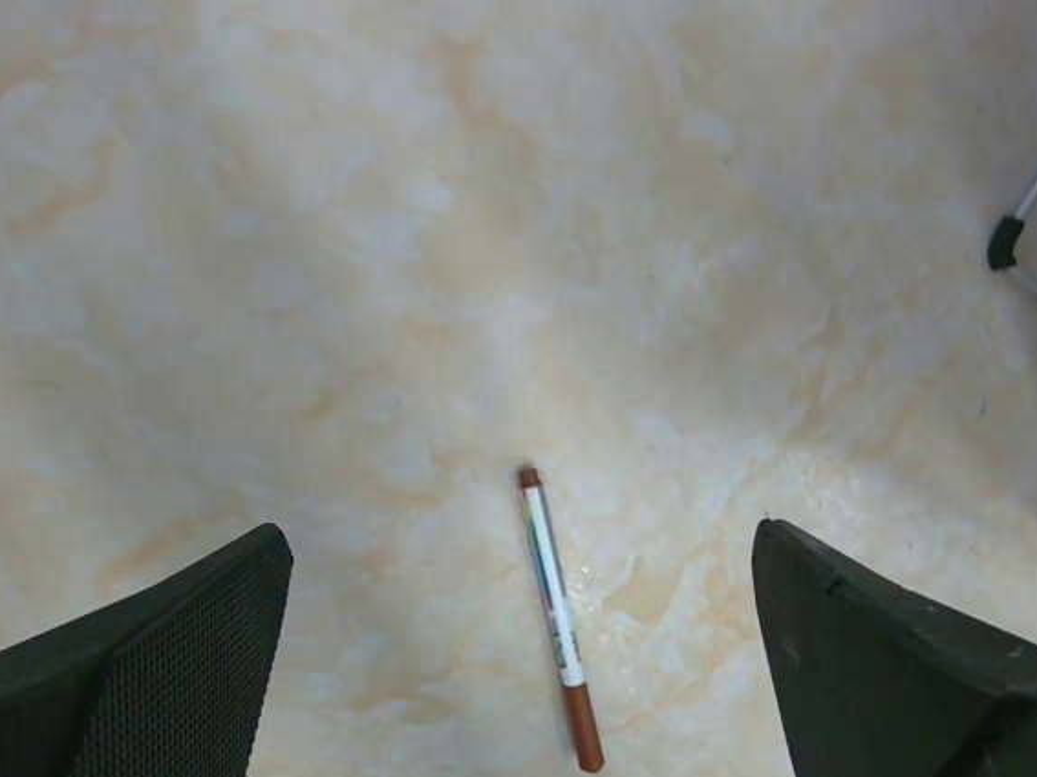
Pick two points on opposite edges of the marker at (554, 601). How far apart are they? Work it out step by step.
Actual size ≈ 14.6 cm
Edges: (524, 467), (593, 771)
Apparent size = √((593 - 524)² + (771 - 467)²) = 312 px
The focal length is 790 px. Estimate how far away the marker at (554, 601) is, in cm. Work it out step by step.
Depth = focal length · actual size / apparent size = 790 · 14.6 / 312 = 37.0 cm
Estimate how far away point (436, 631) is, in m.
0.358
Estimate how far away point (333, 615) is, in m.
0.351
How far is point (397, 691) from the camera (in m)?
0.358
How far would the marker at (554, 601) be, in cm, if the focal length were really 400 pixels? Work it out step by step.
Depth = focal length · actual size / apparent size = 400 · 14.6 / 312 = 18.7 cm
